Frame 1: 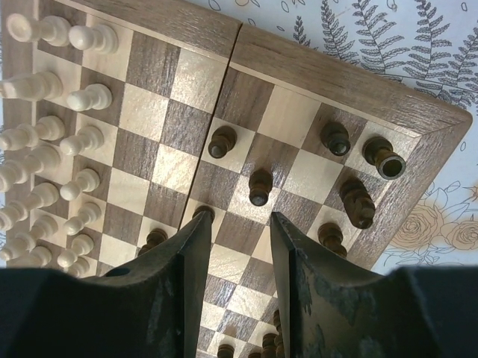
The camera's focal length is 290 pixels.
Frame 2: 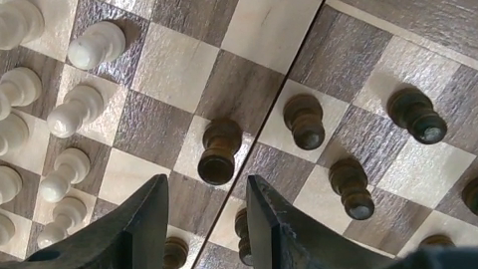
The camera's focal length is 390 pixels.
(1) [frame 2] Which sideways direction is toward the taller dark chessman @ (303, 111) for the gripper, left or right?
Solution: right
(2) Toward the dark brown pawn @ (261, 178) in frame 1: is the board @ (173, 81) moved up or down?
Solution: down
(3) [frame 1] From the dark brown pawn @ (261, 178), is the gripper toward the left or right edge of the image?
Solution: left
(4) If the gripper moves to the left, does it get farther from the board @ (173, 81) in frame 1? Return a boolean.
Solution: false
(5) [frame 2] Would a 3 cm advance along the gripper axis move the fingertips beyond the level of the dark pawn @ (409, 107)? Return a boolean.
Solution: true
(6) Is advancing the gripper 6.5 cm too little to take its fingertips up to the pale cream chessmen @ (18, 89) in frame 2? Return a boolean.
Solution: false
